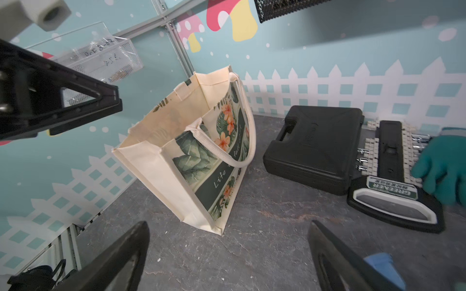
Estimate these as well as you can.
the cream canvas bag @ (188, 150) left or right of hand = left
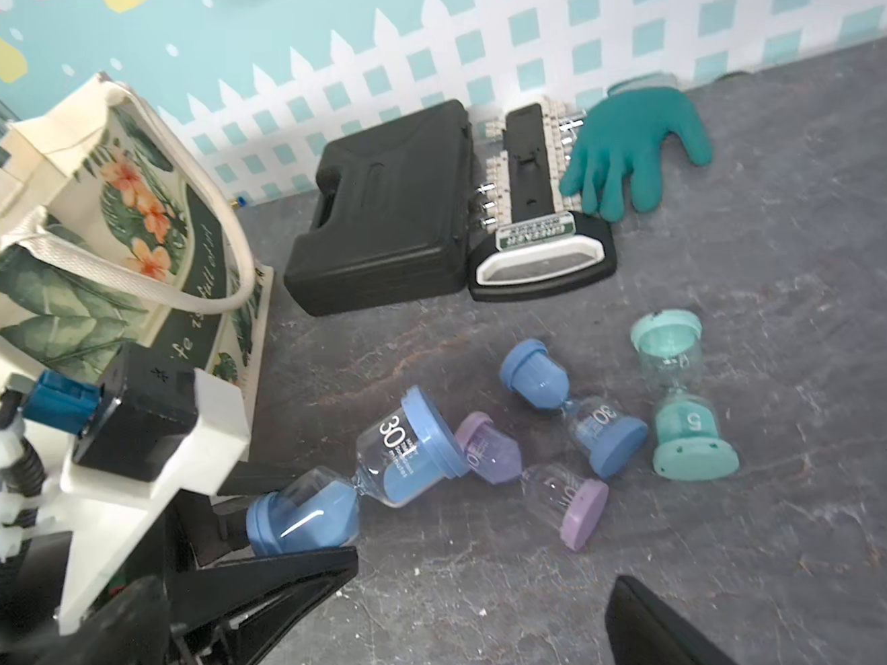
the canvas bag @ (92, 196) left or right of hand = left
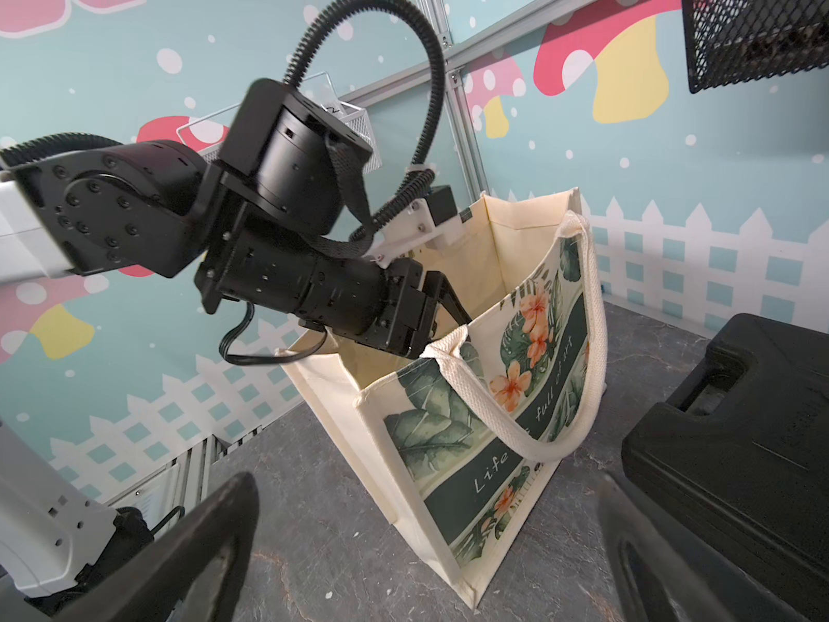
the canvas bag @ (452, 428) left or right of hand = right
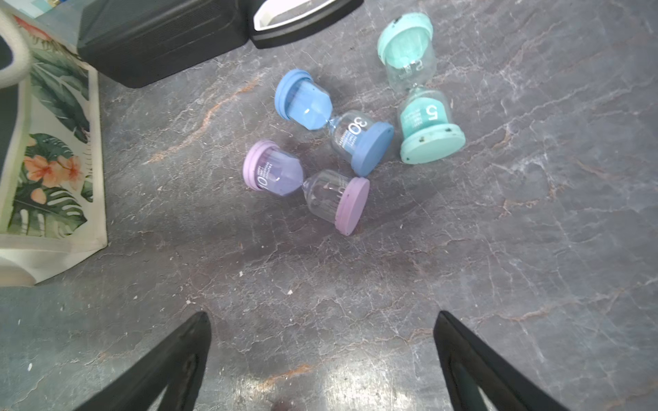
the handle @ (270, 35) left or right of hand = left
